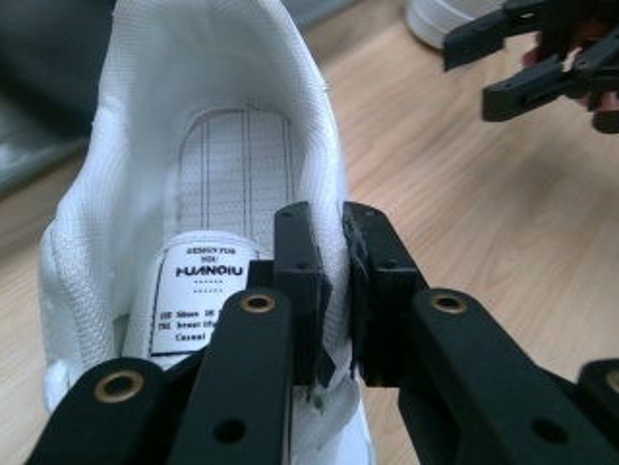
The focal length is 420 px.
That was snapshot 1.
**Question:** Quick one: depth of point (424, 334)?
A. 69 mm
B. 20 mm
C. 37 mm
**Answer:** A. 69 mm

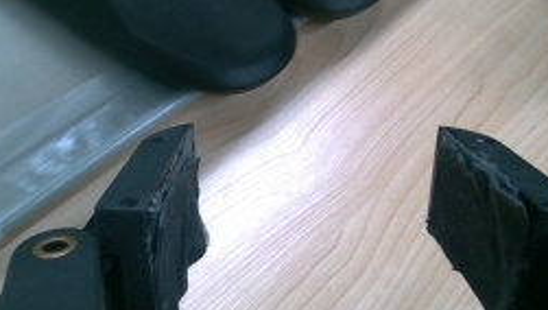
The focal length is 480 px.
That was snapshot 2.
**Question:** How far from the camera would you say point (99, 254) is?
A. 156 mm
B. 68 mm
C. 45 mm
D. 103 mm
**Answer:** B. 68 mm

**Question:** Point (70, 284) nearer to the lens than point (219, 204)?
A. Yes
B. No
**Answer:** A. Yes

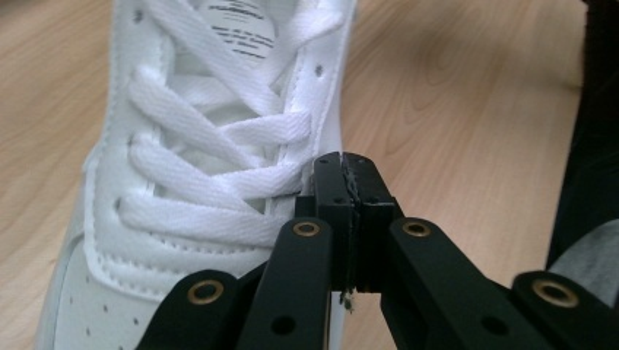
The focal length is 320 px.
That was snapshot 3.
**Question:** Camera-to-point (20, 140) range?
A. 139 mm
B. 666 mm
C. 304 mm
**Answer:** A. 139 mm

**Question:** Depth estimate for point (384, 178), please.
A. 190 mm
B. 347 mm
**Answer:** A. 190 mm

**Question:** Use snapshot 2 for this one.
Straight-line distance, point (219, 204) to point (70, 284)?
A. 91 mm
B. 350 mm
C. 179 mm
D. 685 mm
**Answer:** C. 179 mm

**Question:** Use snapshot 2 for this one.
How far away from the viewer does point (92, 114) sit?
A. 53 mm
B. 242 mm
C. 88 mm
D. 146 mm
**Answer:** B. 242 mm

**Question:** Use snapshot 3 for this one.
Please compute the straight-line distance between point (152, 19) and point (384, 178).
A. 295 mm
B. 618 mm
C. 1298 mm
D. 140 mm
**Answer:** D. 140 mm

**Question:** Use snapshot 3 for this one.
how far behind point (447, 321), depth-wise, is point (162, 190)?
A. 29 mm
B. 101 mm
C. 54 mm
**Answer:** C. 54 mm

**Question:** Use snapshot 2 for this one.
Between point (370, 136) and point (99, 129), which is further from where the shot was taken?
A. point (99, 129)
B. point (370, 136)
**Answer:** B. point (370, 136)

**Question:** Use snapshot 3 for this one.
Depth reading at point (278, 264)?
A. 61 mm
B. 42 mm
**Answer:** A. 61 mm

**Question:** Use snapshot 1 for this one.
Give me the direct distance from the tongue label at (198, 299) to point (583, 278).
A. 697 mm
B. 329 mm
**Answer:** B. 329 mm

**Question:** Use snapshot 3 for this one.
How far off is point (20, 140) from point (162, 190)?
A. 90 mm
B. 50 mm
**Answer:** A. 90 mm

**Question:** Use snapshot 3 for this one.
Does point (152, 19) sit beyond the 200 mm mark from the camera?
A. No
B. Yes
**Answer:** A. No

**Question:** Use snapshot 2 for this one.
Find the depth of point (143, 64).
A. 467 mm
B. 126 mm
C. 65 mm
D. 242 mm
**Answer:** D. 242 mm

